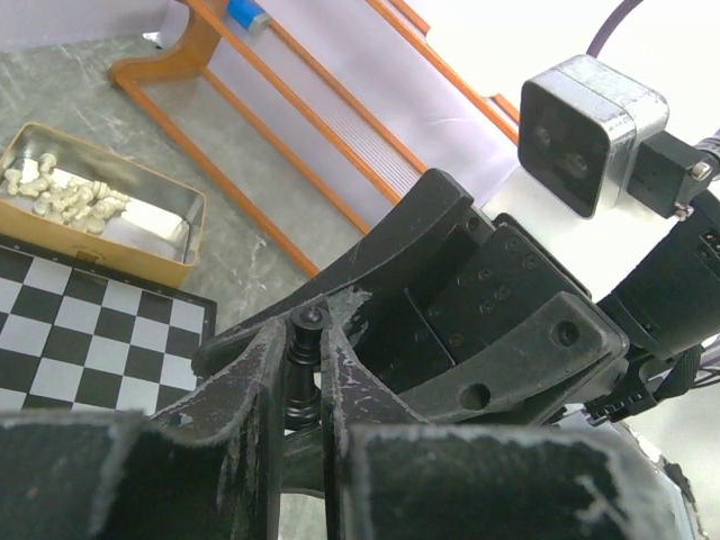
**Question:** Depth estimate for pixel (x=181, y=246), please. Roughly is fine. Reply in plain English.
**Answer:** That's 539 mm.

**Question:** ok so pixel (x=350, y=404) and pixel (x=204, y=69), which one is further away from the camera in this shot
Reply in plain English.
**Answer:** Pixel (x=204, y=69) lies farther out.

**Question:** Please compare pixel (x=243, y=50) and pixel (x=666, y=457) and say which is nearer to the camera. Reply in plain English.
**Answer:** Looks like pixel (x=243, y=50).

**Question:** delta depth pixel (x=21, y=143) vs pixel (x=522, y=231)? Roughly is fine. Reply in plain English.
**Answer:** About 282 mm.

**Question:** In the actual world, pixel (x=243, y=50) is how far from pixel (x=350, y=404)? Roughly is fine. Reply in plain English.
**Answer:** Around 602 mm, point to point.

